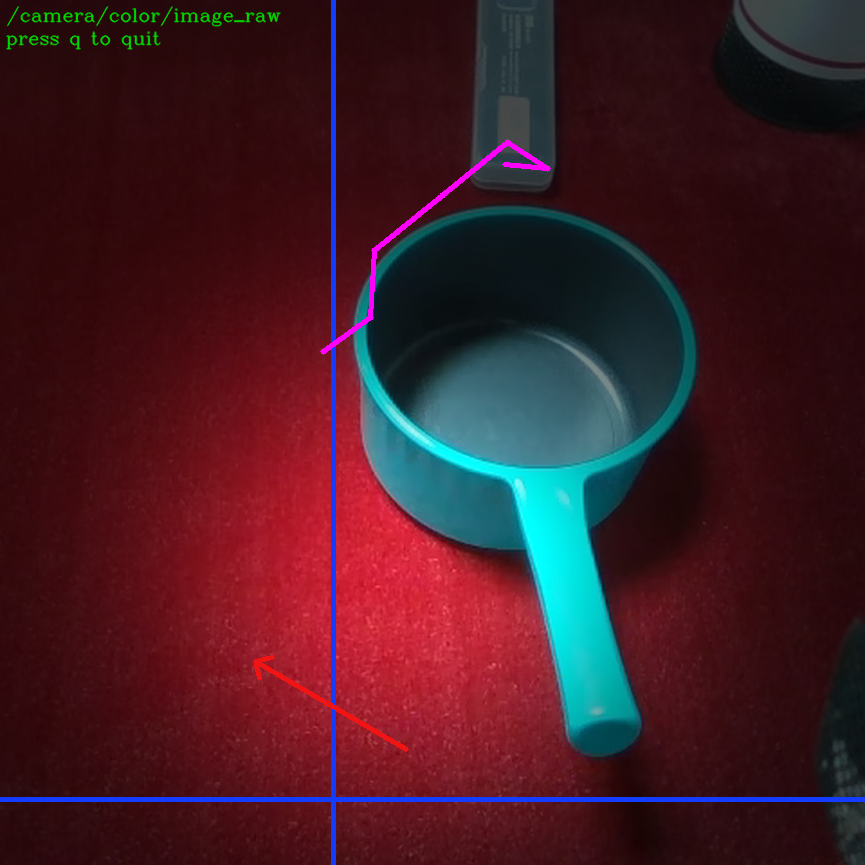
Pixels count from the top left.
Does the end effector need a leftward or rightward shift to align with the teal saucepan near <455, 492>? right
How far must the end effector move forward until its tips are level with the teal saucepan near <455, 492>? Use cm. about 21.7 cm
